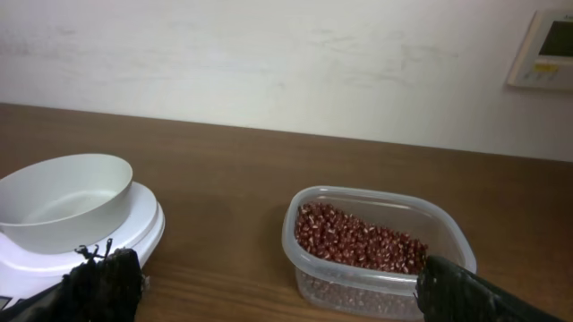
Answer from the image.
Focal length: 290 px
In gripper coordinates, the vertical delta from the gripper's pointing axis to the white scale at (32, 271) is 12.0cm down.
Straight-line range from the fingertips to the white bowl at (64, 206): 32.6cm.
Moving straight along its axis, the tool tip reaches the level of the white scale at (32, 271) after 11.3cm.
To bring the tool in line with the white scale at (32, 271), nudge it left.
